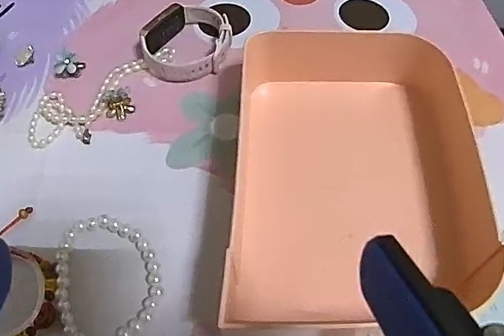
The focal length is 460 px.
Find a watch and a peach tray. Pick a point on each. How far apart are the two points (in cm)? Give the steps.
Watch: pixel (165, 28), depth: about 33.9 cm
Peach tray: pixel (357, 143), depth: about 26.9 cm
Offset across the image: about 14.5 cm
Depth offset = 33.9 - 26.9 = 7.0 cm
Straight-line distance = sqrt(offset across the image^2 + depth offset^2) = sqrt(14.5^2 + 7.0^2) = 16.1 cm
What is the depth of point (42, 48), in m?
0.370
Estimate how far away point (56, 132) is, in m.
0.308
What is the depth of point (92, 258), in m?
0.249
